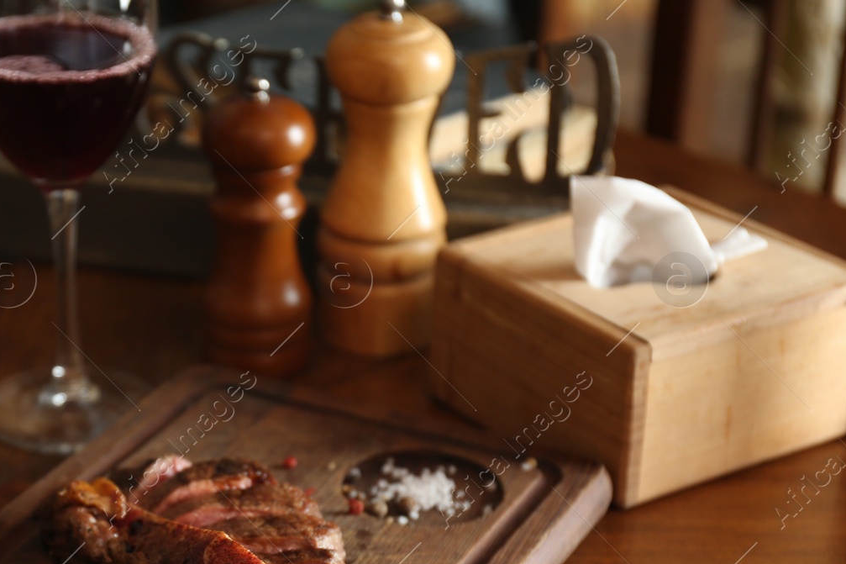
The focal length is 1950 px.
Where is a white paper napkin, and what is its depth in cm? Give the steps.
Pixel: (640, 233)
Edges: (573, 221), (764, 248)
Span in pixels = √((764 − 573)² + (248 − 221)²) = 193 px
Actual span ≈ 9.8 cm
Distance from the camera = focal length × actual span / span in pixels = 1950 × 9.8 / 193 = 99.0 cm
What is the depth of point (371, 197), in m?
1.06
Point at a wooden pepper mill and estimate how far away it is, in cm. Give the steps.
Pixel: (257, 231)
Edges: (257, 78), (257, 371)
Span in pixels = 371 − 78 = 293 px
Actual span ≈ 15.6 cm
Distance from the camera = focal length × actual span / span in pixels = 1950 × 15.6 / 293 = 103.8 cm
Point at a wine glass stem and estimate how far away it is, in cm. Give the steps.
Pixel: (65, 291)
Edges: (60, 188), (70, 396)
Span in pixels = √((70 − 60)² + (396 − 188)²) = 208 px
Actual span ≈ 11.0 cm
Distance from the camera = focal length × actual span / span in pixels = 1950 × 11.0 / 208 = 103.1 cm
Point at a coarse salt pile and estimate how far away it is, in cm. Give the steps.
Pixel: (422, 490)
Edges: (377, 480), (474, 502)
Span in pixels = √((474 − 377)² + (502 − 480)²) = 99 px
Actual span ≈ 4.8 cm
Distance from the camera = focal length × actual span / span in pixels = 1950 × 4.8 / 99 = 94.5 cm
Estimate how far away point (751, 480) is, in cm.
98.1
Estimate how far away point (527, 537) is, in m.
0.92
